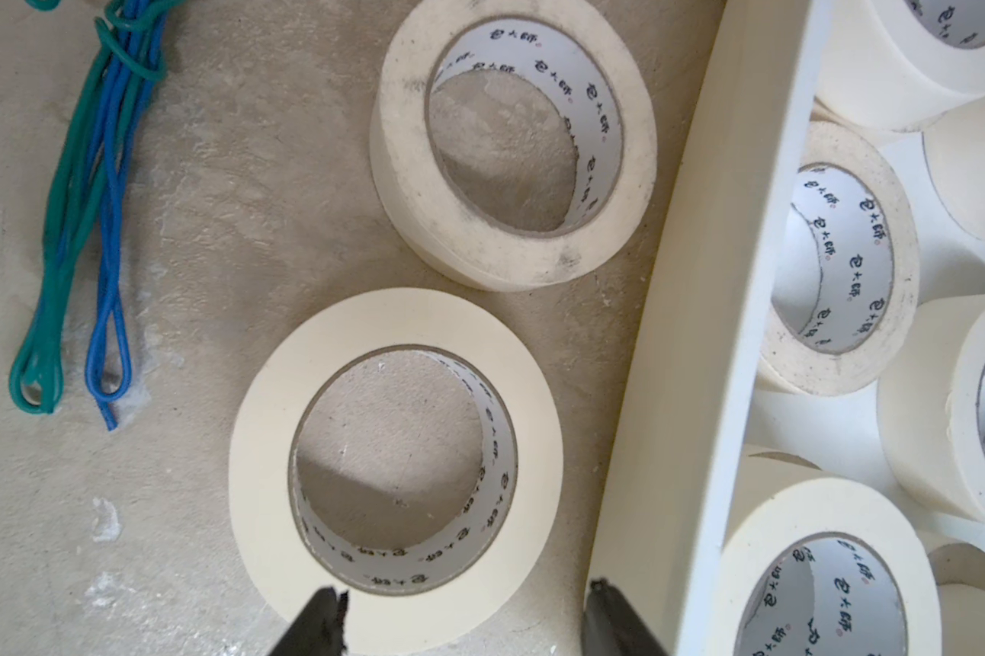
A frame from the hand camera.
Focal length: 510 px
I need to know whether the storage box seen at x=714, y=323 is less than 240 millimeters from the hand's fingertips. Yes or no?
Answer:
Yes
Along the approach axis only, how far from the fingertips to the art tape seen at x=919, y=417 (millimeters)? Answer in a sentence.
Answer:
The remaining forward travel before the fingers are even with the art tape seen at x=919, y=417 is 155 millimeters.
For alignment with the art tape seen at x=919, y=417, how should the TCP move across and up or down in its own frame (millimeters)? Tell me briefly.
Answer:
Move the gripper 231 millimeters right and 70 millimeters down.
